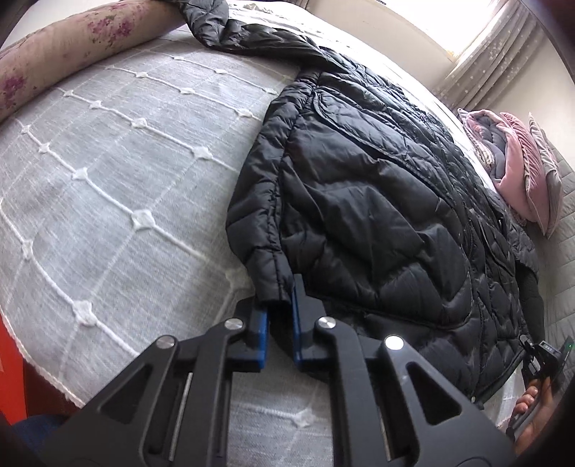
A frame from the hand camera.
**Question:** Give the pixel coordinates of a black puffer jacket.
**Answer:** <377, 201>

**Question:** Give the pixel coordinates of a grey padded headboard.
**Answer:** Not found

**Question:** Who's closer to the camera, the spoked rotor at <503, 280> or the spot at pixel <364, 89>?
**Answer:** Not in this picture

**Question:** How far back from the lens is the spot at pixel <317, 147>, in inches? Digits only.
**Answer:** 6.2

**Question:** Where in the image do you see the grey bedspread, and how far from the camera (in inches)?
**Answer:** <107, 172>, 4.6 inches

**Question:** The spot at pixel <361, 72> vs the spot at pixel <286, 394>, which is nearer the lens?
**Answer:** spot at pixel <286, 394>

